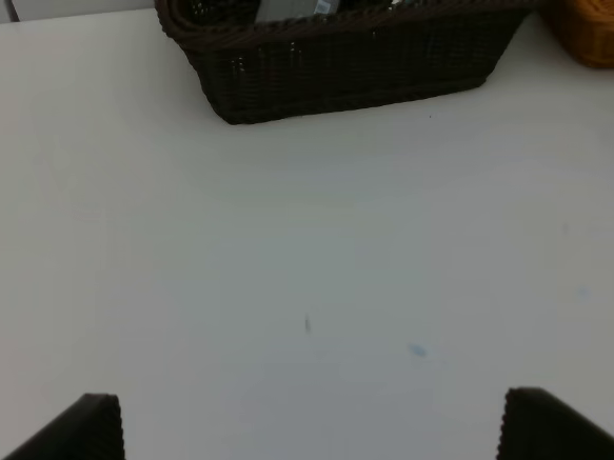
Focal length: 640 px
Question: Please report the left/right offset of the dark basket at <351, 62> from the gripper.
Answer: About 1.8 inches to the right.

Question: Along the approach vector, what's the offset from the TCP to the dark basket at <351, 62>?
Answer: Still 17.0 inches.

